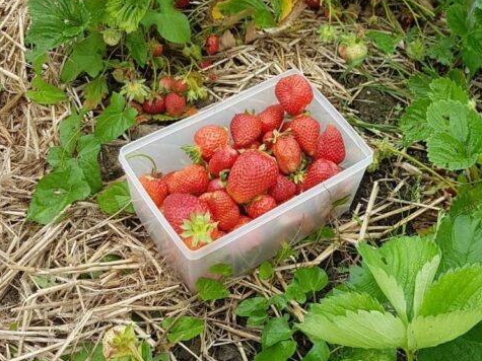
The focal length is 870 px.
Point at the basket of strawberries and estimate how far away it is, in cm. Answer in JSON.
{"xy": [245, 176], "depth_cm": 62.5}
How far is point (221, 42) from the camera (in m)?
0.77
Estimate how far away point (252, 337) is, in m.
0.64
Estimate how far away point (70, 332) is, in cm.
62.7
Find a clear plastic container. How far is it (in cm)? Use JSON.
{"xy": [263, 227], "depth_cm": 62.4}
